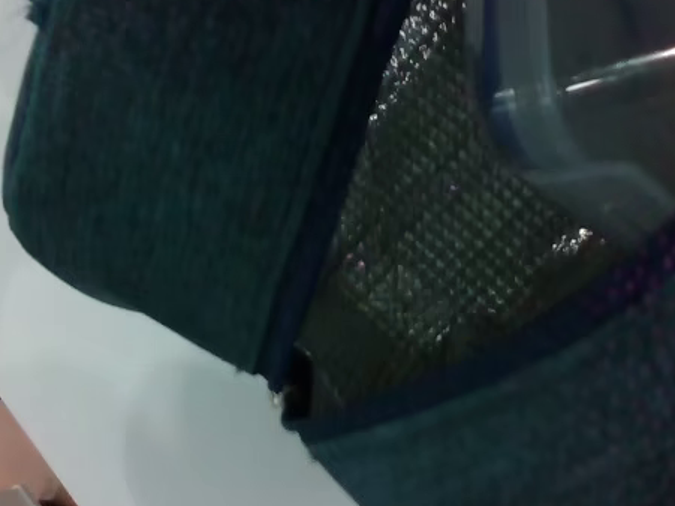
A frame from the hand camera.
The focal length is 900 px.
- Work out how far the spot at (x=159, y=502) is from the camera's viewpoint.
1) 728 mm
2) 427 mm
3) 1243 mm
4) 2122 mm
- 2)
- Which one is less deep in the scene, the spot at (x=130, y=440) or the spot at (x=461, y=291)?
1) the spot at (x=130, y=440)
2) the spot at (x=461, y=291)
- 2)
- nearer the camera? the spot at (x=268, y=463) or the spot at (x=96, y=415)
1) the spot at (x=96, y=415)
2) the spot at (x=268, y=463)
- 2)
- Okay, the spot at (x=68, y=460) versus the spot at (x=276, y=484): which one's closer to the camera?
1) the spot at (x=276, y=484)
2) the spot at (x=68, y=460)
- 1)
- Estimate the real-world distance between the spot at (x=276, y=484) and the spot at (x=130, y=440).
1) 53 mm
2) 92 mm
- 2)
